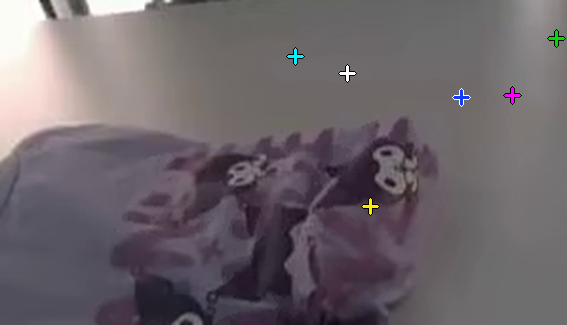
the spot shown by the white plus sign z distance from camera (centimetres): 43.6
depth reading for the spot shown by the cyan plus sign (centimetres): 48.2
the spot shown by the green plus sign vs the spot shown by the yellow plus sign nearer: spot shown by the yellow plus sign
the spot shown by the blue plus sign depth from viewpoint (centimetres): 37.1
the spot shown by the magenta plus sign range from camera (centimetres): 35.9
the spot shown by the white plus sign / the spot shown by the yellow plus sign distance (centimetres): 19.5
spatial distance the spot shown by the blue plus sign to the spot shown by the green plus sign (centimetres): 8.6
